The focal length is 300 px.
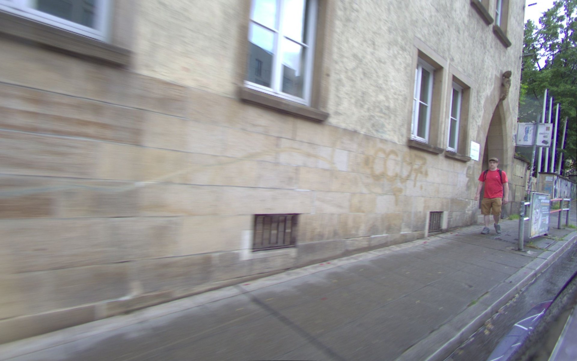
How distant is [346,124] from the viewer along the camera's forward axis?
448 centimetres

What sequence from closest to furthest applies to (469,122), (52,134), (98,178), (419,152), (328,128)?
1. (52,134)
2. (98,178)
3. (328,128)
4. (419,152)
5. (469,122)

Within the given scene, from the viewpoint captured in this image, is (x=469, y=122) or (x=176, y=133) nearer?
(x=176, y=133)

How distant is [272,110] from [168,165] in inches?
54.6

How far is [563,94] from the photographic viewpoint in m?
20.2

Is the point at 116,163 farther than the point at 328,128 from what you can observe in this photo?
No

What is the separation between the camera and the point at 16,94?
213 cm

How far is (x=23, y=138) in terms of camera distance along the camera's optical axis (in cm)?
216

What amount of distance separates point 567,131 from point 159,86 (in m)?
27.6

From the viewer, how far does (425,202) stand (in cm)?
630

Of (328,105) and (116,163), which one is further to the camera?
(328,105)

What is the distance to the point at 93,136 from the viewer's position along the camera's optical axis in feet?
8.00

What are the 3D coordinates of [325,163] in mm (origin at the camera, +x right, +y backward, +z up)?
(589, -4271, 189)

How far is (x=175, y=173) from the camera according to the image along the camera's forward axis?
2902mm

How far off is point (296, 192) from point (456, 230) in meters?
5.39

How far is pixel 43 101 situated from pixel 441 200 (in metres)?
7.11

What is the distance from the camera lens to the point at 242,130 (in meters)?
3.36

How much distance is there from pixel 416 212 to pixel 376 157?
1856mm

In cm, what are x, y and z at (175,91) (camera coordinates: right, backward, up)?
(-104, -286, 79)

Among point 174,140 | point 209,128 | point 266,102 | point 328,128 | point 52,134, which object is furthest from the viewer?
point 328,128

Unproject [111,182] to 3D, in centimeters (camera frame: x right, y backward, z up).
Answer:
(-148, -254, -5)

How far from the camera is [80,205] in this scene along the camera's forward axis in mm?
2400

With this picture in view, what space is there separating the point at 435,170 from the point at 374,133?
7.90 feet
